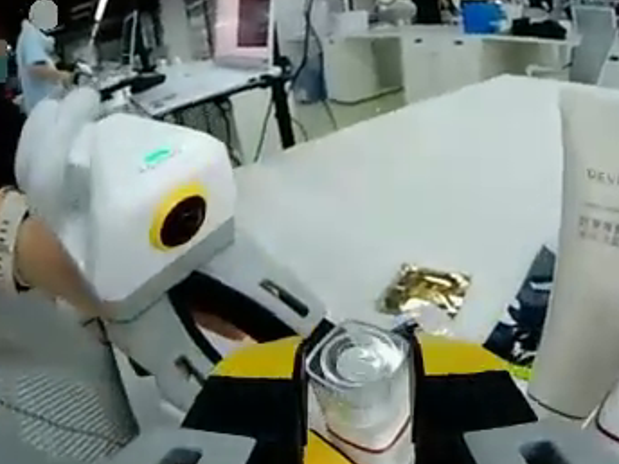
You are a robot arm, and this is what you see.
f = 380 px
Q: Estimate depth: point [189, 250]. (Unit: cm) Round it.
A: 15 cm, roughly.
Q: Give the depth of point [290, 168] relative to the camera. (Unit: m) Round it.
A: Depth: 0.59 m.
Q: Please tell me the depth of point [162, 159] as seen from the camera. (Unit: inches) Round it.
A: Depth: 5 in.
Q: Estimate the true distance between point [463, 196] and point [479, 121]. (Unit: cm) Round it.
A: roughly 31 cm
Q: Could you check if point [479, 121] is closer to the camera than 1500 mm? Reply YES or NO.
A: YES
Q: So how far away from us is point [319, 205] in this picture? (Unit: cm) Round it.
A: Looks like 47 cm.
